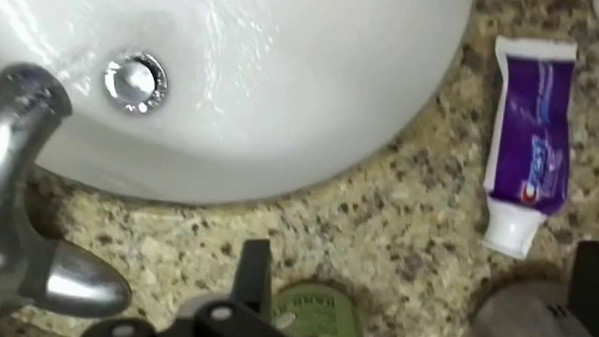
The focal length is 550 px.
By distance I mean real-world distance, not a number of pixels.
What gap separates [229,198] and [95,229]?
90mm

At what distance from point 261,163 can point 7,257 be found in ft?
0.62

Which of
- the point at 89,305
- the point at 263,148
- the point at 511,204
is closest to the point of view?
the point at 511,204

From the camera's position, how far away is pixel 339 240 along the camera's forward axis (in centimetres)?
37.0

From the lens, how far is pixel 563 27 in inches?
13.13

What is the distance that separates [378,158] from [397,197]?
1.15 inches

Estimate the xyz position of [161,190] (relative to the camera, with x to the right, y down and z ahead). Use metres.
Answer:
(-0.096, 0.016, 0.390)

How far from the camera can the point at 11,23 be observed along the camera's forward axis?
44.8 centimetres

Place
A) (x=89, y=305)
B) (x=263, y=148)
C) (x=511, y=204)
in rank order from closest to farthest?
1. (x=511, y=204)
2. (x=89, y=305)
3. (x=263, y=148)

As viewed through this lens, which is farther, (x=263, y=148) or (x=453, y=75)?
(x=263, y=148)

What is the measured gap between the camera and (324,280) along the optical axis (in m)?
0.38

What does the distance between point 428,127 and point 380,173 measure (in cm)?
4.2

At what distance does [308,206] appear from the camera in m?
0.36

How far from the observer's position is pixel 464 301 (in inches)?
14.96

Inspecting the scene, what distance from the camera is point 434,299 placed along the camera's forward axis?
380 millimetres

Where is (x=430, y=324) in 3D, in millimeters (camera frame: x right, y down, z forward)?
(93, 111, 385)

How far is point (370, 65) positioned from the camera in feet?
1.22

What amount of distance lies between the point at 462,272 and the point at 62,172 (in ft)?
0.92

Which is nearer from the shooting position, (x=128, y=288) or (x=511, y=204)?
(x=511, y=204)

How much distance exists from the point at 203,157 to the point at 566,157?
0.28 meters

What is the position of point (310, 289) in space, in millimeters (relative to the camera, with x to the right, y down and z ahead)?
(7, 79, 355)

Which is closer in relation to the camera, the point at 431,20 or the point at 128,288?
the point at 431,20

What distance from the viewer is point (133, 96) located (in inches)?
19.34
